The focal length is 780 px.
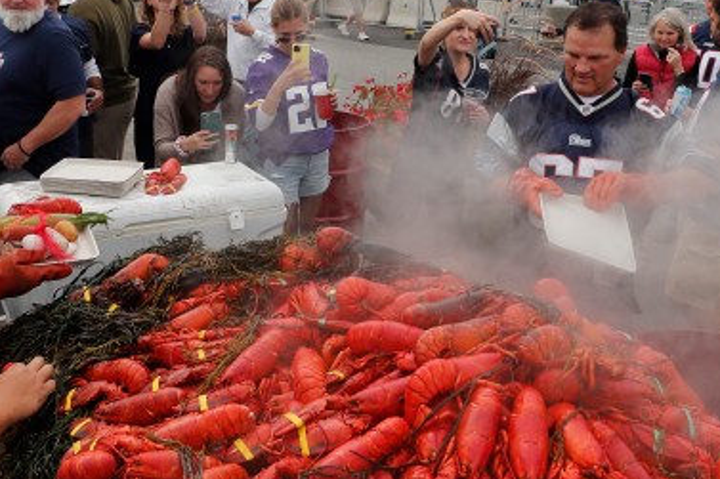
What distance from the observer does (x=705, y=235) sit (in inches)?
241

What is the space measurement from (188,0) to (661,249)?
4897mm

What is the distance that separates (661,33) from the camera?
7.33m

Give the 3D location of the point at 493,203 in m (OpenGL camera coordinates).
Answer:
(0.75, 0.22, -4.40)

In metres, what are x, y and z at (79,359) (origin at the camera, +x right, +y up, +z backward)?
(-1.03, -0.43, -2.89)

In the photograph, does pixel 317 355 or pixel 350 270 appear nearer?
pixel 317 355

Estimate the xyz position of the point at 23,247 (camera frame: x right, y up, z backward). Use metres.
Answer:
(-1.34, -0.02, -3.09)

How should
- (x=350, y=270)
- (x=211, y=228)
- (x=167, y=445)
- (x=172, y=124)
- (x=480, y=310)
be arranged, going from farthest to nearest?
(x=172, y=124) > (x=211, y=228) > (x=350, y=270) > (x=480, y=310) > (x=167, y=445)

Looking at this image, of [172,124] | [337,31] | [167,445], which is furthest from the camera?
[337,31]

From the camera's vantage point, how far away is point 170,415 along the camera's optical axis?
2.62 meters

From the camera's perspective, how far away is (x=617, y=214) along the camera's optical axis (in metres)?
3.65

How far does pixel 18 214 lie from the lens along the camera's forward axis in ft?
11.4

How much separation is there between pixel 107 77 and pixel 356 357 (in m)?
4.59

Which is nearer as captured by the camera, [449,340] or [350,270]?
[449,340]

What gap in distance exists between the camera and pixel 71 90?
4.73 m

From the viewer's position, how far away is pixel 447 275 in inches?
132

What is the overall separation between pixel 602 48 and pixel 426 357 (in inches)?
81.7

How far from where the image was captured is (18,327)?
3.37m

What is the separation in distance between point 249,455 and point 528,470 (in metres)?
0.80

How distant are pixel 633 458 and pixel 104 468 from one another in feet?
5.04

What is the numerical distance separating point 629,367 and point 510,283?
160cm

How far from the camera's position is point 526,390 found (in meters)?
2.48
